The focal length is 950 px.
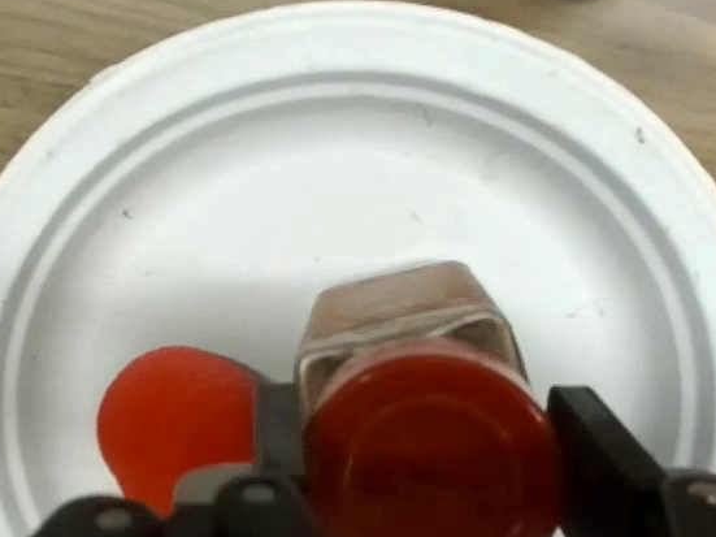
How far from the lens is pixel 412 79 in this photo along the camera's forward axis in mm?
231

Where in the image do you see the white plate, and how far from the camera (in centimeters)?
[354, 48], 22.7 centimeters

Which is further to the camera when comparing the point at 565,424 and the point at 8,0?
the point at 8,0

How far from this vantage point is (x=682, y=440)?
26.4 centimetres

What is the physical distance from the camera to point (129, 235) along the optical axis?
0.822ft

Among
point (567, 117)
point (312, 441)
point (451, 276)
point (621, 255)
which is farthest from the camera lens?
point (621, 255)

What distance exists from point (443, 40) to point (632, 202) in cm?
6.1

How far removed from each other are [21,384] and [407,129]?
0.400 ft

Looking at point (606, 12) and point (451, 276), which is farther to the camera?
point (606, 12)

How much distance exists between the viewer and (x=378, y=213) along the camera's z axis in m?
0.26

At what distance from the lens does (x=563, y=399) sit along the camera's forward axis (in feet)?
0.54

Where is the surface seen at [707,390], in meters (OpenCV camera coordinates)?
(0.090, 0.032, 0.257)

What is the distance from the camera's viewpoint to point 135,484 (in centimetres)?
22.7

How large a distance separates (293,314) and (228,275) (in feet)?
0.07

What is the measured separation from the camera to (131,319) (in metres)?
0.26

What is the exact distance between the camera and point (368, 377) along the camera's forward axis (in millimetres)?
155

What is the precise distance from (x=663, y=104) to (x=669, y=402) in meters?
0.08

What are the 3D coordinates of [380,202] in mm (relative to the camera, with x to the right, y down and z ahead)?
(5, -17, 255)
